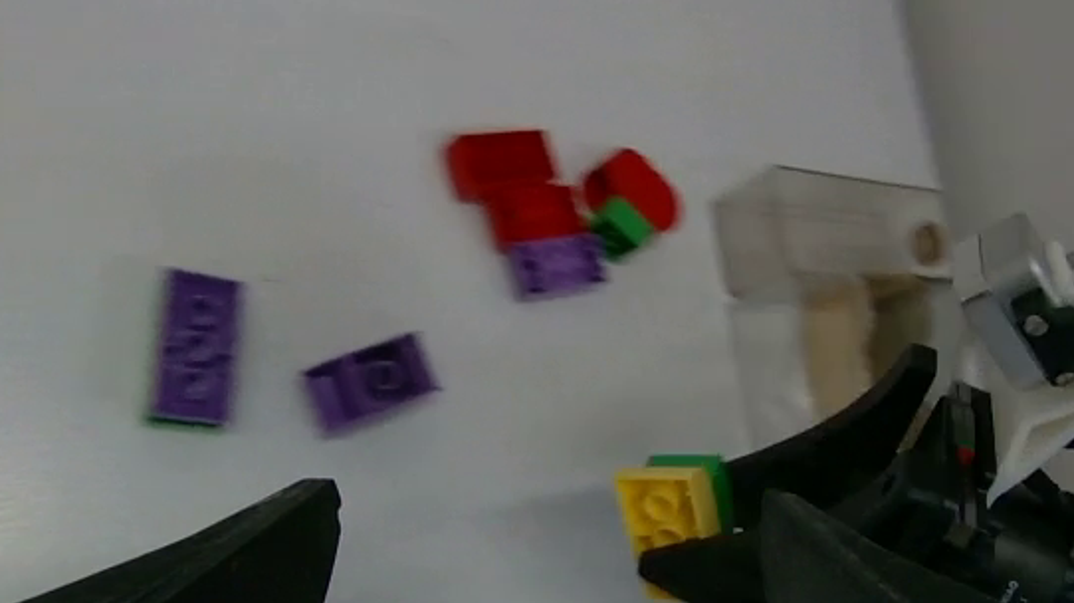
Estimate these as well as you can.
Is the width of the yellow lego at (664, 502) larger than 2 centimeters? Yep.
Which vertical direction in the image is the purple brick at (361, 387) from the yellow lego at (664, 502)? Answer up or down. Up.
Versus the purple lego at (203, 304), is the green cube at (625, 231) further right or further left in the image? Right.
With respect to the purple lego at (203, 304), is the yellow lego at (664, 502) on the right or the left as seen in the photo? Right.
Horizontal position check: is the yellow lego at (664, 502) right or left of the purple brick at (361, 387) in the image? Right.
